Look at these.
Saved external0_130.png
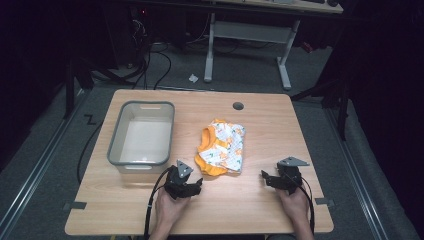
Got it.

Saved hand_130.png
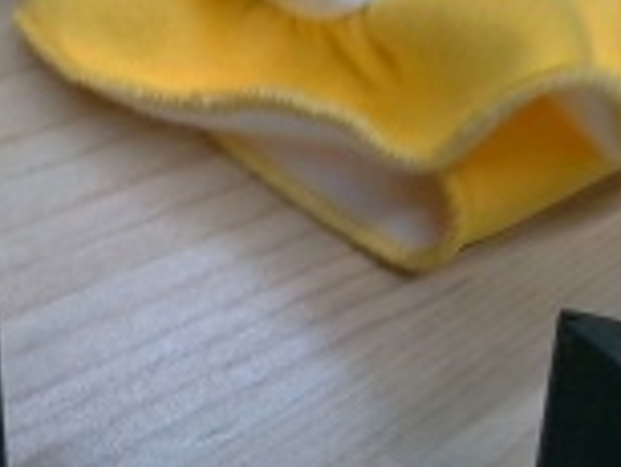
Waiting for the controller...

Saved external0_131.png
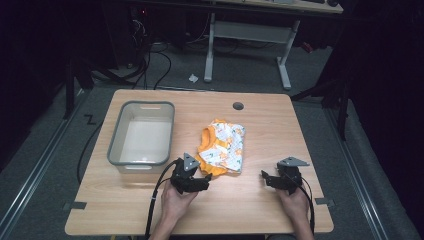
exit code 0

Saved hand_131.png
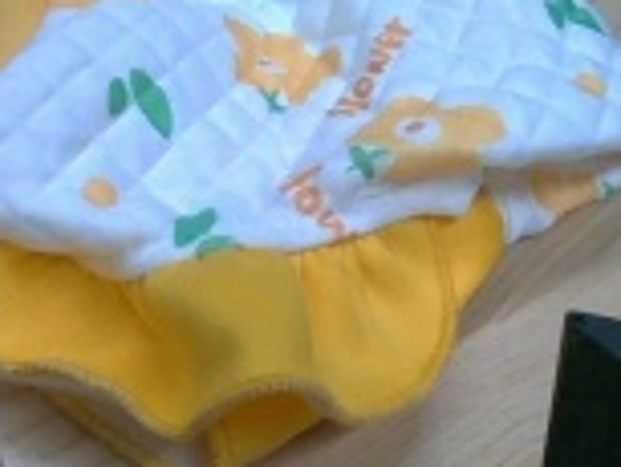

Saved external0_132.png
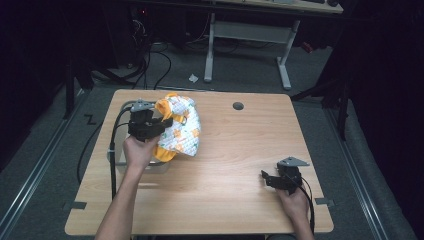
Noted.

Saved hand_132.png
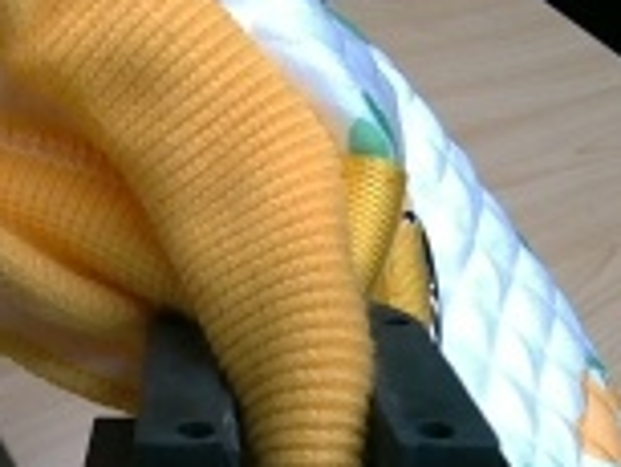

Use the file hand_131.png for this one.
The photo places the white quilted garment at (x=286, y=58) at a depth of 205mm.
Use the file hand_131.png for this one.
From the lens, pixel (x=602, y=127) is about 185mm away.
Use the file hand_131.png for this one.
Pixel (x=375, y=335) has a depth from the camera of 158mm.
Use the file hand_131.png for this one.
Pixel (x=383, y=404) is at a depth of 143mm.
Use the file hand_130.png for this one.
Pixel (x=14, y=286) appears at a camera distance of 119mm.
